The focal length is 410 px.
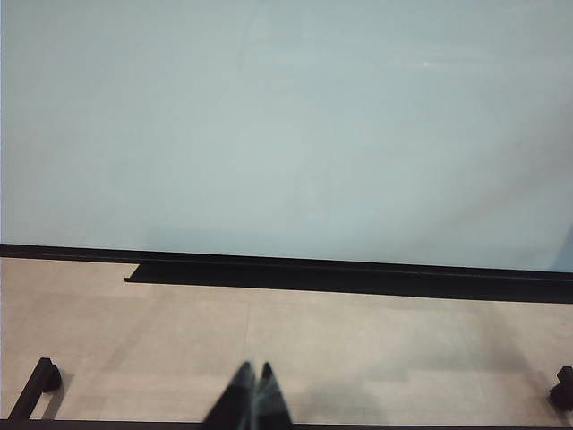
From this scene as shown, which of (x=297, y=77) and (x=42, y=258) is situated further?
(x=42, y=258)

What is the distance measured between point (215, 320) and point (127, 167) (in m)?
0.15

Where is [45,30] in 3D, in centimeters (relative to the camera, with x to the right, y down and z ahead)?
(-18.2, -13.6, 29.7)

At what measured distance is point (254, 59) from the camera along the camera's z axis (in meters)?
0.30

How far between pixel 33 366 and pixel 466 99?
37.1 centimetres

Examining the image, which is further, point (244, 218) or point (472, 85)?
point (244, 218)

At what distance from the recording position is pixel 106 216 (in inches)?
15.09

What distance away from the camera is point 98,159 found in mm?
351

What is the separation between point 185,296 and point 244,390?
0.29 meters

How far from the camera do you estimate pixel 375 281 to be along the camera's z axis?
15.25 inches

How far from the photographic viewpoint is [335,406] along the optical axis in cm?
28.7

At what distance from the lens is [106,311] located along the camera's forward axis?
34.7 centimetres

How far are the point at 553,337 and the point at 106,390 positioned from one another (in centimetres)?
35.9

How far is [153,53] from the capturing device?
0.30 metres

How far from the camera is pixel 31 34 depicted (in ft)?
0.98

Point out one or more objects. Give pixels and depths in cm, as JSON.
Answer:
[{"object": "tan floor", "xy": [385, 358], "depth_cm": 32.1}, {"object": "whiteboard", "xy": [286, 125], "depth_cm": 32.2}]

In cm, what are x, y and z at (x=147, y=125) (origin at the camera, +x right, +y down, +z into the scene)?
(-12.0, -7.4, 33.4)
